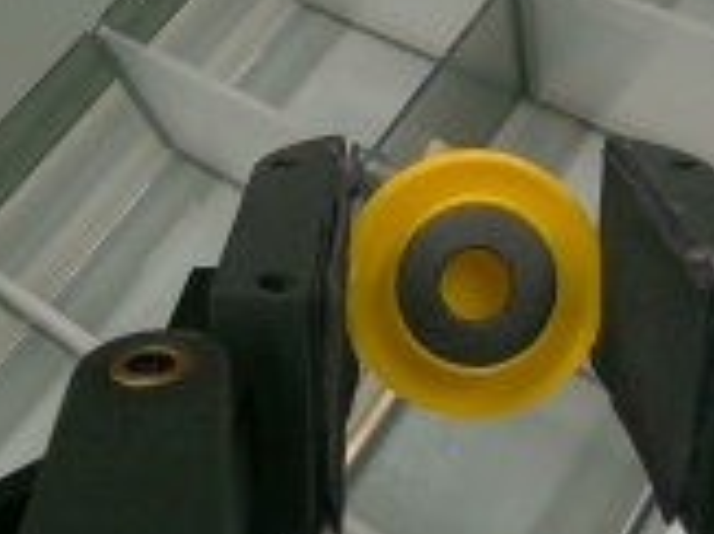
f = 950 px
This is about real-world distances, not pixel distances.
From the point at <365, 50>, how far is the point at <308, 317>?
About 153 millimetres
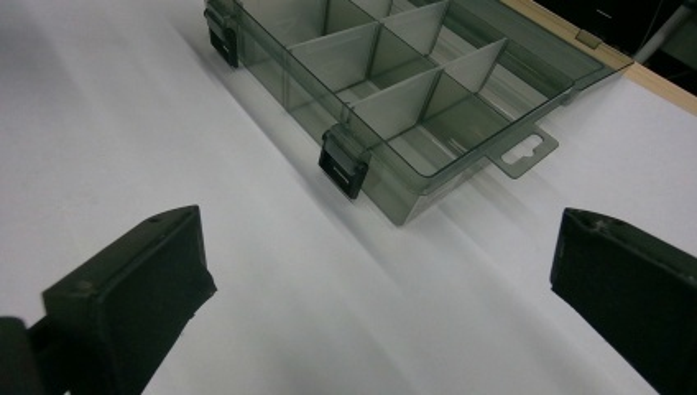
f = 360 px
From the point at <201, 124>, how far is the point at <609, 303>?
About 190 millimetres
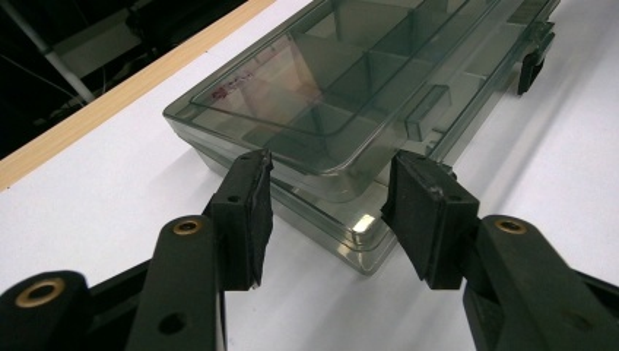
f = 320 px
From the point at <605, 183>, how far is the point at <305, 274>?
About 141 millimetres
